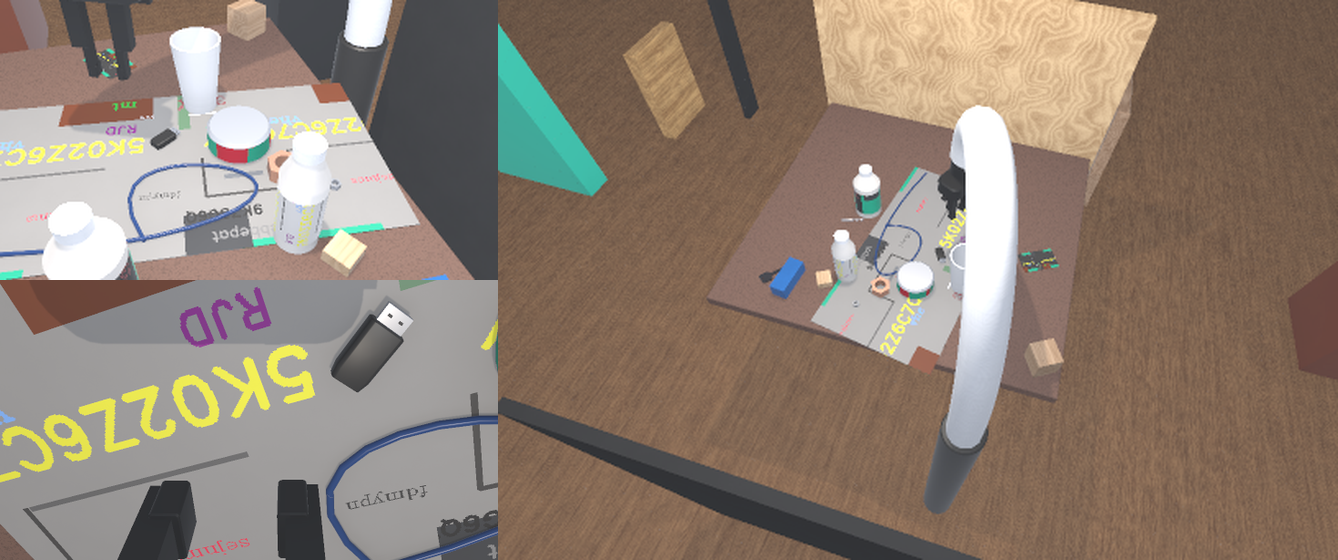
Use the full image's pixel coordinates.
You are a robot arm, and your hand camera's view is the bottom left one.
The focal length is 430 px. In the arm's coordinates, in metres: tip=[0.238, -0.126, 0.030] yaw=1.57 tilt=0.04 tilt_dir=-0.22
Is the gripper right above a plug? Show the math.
Plug: pixel (370, 348)
Going straight down, the gripper lands at: (258, 360)
Offset right in the picture ~ 0.052 m
Offset up in the picture ~ 0.010 m
Picture right, in the arm's axes = (cos(yaw), sin(yaw)) = (cos(1.57), sin(1.57)) = (0.001, 1.000)
Picture up, in the arm's axes = (-sin(yaw), cos(yaw)) = (-1.000, 0.001)
Move = offset right * picture right + offset up * picture up = 0.052 * (0.001, 1.000) + 0.010 * (-1.000, 0.001) = (-0.010, 0.052) m
Goal = tip + move = (0.238, -0.126) + (-0.010, 0.052) = (0.228, -0.074) m
Distance to move = sqrt((-0.010)**2 + 0.052**2) = 0.053 m
Lined up (within 0.02 m)? 0.053 >= 0.02, so no
